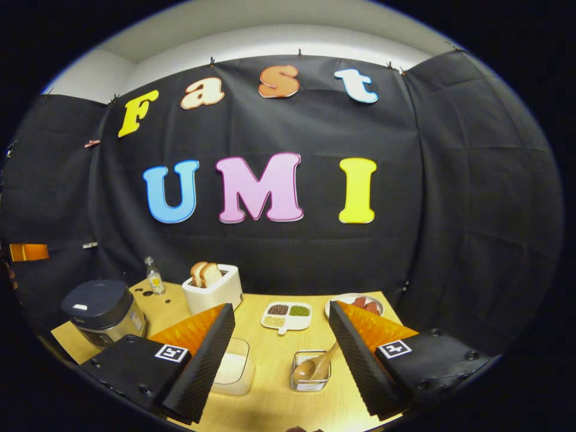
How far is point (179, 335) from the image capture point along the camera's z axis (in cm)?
7.7

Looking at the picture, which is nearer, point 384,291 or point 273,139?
point 273,139

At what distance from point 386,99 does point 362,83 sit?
161 mm

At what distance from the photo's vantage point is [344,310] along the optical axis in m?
0.12

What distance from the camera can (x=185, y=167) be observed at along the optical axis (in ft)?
2.47

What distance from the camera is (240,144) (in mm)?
754

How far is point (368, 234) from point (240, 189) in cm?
59.5

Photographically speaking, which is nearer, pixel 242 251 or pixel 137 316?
pixel 137 316

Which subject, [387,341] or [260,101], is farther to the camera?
[260,101]

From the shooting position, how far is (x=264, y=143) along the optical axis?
757 millimetres

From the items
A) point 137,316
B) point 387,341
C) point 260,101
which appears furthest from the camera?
point 260,101

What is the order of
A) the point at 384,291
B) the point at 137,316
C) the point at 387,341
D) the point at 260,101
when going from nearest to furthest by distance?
the point at 387,341
the point at 137,316
the point at 260,101
the point at 384,291

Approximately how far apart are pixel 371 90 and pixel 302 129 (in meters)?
0.51

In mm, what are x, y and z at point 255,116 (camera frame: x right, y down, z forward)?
(-136, -504, 741)

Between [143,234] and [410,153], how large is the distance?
1428 mm

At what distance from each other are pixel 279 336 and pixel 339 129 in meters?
0.93

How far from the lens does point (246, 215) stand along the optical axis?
30.88 inches

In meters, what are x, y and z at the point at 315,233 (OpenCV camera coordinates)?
(0.115, 0.081, 0.797)

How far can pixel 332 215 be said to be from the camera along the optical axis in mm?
792

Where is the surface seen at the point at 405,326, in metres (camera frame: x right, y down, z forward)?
(0.653, 0.671, 0.740)

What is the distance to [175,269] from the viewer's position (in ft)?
2.62

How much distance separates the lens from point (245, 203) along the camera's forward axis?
2.556 ft

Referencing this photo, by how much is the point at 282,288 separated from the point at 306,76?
1.19 metres
